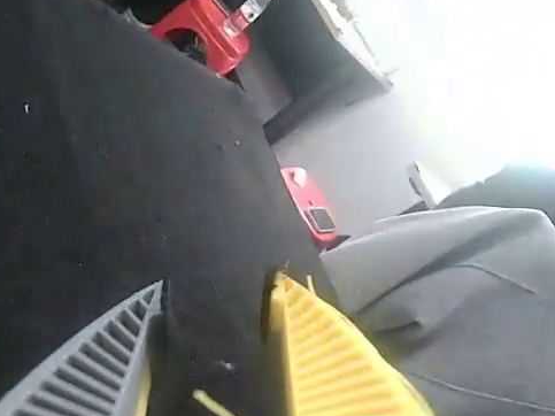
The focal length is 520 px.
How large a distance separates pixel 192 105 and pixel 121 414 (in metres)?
0.400

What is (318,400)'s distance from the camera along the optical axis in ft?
0.304

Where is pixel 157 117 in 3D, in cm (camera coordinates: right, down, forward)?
(-9.3, -7.1, 40.3)

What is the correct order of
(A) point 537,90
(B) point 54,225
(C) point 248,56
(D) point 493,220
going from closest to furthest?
(B) point 54,225, (D) point 493,220, (A) point 537,90, (C) point 248,56

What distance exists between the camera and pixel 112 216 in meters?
0.297

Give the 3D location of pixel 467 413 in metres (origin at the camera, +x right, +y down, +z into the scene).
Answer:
(0.221, 0.240, 0.631)

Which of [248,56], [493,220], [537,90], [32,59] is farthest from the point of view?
[248,56]

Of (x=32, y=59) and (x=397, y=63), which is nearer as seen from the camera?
(x=32, y=59)

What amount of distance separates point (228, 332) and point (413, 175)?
5.460 ft

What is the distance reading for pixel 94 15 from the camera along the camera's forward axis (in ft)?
1.326

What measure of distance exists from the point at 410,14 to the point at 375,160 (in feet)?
2.276

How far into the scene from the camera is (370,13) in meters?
2.620

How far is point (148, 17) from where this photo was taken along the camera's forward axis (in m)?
1.951

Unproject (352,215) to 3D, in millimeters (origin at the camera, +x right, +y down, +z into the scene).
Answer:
(361, 37, 2579)

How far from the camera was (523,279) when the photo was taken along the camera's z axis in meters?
0.619

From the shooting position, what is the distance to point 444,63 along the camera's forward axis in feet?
8.066

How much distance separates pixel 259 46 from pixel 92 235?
2.505 meters

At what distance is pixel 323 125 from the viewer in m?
2.672

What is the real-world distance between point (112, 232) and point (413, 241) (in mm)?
470

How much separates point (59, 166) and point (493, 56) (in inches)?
95.29

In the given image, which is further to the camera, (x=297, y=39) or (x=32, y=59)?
(x=297, y=39)

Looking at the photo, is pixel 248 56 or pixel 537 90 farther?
pixel 248 56

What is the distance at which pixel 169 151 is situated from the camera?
1.279ft
